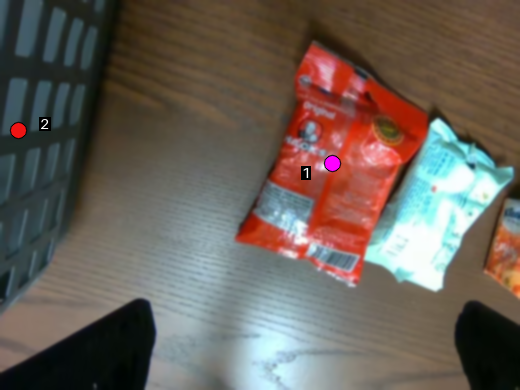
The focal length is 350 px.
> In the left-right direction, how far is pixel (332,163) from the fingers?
The side offset from the fingertips to pixel (332,163) works out to 2.3 cm to the right.
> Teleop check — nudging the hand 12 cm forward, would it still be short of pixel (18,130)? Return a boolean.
false
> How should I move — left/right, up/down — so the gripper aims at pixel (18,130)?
Relative to where the gripper currently aims, pixel (18,130) lies 13.5 cm to the left and 2.7 cm up.
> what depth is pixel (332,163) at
From where the picture was taken, pixel (332,163) is about 26.5 cm away.
